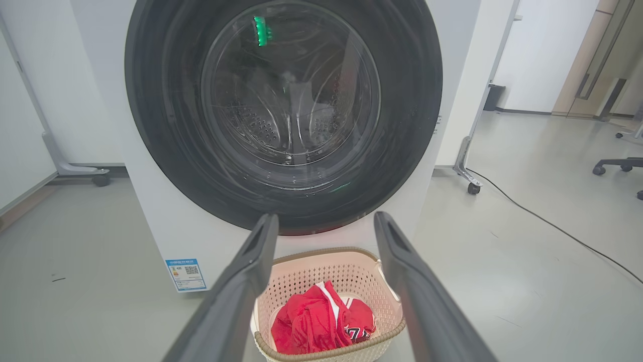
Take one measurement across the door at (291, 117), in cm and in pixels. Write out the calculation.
True span ≈ 44.7 cm
Edge pixels: (133, 117), (435, 117)
Span in pixels = 435 - 133 = 302 px
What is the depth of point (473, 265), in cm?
70.3
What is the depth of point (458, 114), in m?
1.053
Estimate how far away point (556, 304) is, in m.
0.594
